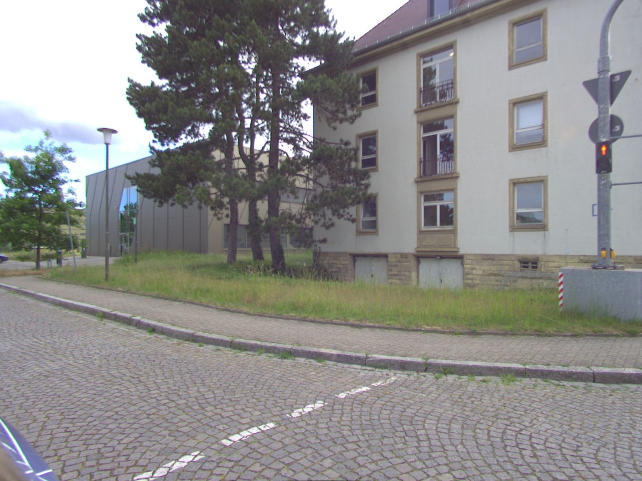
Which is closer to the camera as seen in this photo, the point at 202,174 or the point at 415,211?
the point at 202,174

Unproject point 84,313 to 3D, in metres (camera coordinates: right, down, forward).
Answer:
(-5.74, 1.73, 9.87)

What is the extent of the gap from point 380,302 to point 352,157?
1062cm

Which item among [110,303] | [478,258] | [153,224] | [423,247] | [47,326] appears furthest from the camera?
[153,224]

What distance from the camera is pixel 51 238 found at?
2204cm

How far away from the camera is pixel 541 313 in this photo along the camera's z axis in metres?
7.23

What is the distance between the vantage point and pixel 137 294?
11759 millimetres

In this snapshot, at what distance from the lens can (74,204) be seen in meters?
23.9

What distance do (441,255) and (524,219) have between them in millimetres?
4600

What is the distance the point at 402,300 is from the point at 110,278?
11.4m

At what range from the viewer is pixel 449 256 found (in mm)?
19367

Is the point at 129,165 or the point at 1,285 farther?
the point at 129,165

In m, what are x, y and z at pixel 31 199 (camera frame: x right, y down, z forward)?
(-16.31, -2.23, 22.91)

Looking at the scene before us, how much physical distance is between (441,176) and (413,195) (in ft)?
5.81

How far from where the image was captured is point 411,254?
20625 mm

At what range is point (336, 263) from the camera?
23.8 m

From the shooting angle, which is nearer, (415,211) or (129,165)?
(415,211)

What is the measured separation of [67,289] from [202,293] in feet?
22.9

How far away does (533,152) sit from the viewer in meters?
16.8

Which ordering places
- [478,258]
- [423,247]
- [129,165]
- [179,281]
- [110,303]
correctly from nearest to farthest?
1. [110,303]
2. [179,281]
3. [478,258]
4. [423,247]
5. [129,165]

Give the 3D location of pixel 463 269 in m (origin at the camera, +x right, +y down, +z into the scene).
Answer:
(6.87, 1.38, 19.17)

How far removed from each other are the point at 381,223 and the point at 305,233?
551 cm

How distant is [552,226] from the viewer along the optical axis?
16315 millimetres
